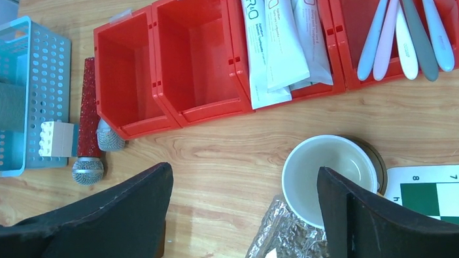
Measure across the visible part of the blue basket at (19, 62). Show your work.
Actual size: about 28.2 cm
Opposite edges: (25, 16), (25, 168)
Size in the image = 168 - 16 = 152 px
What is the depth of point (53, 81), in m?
0.538
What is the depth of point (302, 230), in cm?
26.6
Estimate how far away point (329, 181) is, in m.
0.121
